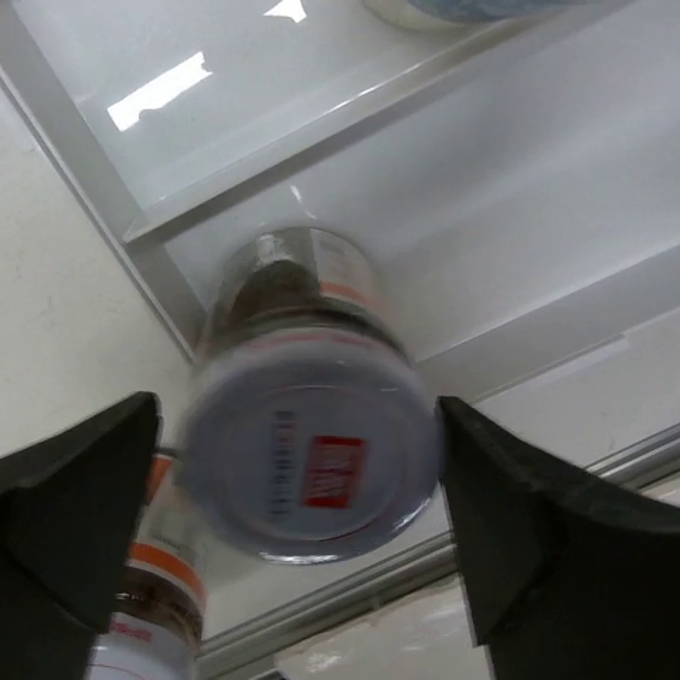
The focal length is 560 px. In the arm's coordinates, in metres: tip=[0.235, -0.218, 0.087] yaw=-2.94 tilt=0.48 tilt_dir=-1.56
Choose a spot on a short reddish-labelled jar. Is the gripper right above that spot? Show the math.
Short reddish-labelled jar: pixel (315, 482)
Going straight down, the gripper lands at: (293, 407)
Gap right in the picture ≈ 0.003 m
Gap up in the picture ≈ -0.002 m
Picture right, in the arm's axes = (cos(yaw), sin(yaw)) = (cos(-2.94), sin(-2.94)) = (-0.980, -0.200)
Picture up, in the arm's axes = (-sin(yaw), cos(yaw)) = (0.200, -0.980)
Move = gap right · picture right + gap up · picture up = 0.003 · (-0.980, -0.200) + (-0.002) · (0.200, -0.980) = (-0.003, 0.001) m
New position = tip + move = (0.235, -0.218) + (-0.003, 0.001) = (0.232, -0.217) m
Length of the move = √((-0.003)² + 0.001²) = 0.003 m
Lined up (within 0.02 m)? 0.003 < 0.02, so yes
